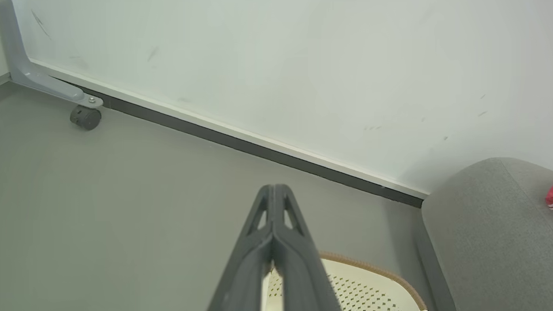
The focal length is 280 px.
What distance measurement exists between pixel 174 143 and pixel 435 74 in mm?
656

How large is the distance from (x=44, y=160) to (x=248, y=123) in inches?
18.48

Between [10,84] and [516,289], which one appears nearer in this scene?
[516,289]

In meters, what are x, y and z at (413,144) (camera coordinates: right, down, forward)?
(0.374, -0.030, 0.759)

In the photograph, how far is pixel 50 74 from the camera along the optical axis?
2.234ft

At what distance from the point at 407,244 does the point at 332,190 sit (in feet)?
0.85

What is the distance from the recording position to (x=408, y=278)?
2.219ft

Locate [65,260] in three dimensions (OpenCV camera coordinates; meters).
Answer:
(-0.363, 0.179, 0.449)

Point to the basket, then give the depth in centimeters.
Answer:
(386,310), 50.1 centimeters

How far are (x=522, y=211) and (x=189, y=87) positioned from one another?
2.476 ft

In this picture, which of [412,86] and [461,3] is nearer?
[461,3]

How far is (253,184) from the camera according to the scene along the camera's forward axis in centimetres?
73.6

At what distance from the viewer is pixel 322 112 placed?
2.370ft

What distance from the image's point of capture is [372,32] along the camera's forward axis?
60.8 centimetres

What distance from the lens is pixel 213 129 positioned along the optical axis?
75.2 cm

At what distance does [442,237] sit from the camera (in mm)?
619

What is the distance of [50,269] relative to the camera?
42.9cm
